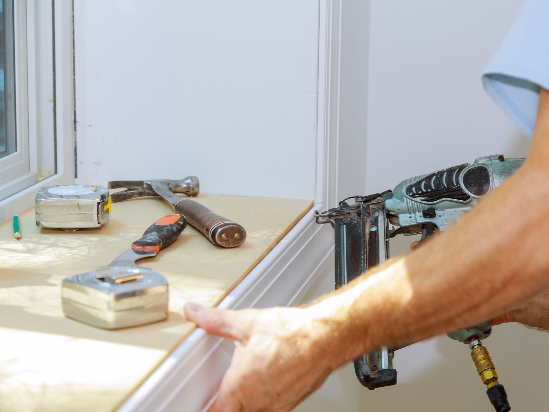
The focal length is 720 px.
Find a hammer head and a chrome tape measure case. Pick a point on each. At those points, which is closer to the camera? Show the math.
Hammer head: pixel (152, 191), depth: about 87.3 cm
Chrome tape measure case: pixel (72, 206), depth: about 73.1 cm
Compare the depths: 73.1 < 87.3
Closer to the camera: chrome tape measure case
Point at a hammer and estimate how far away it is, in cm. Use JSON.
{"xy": [185, 207], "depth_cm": 78.2}
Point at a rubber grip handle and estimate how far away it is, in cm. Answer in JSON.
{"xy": [212, 224], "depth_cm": 71.5}
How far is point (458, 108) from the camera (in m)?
1.020
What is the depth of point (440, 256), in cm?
51.8
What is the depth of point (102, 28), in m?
0.913
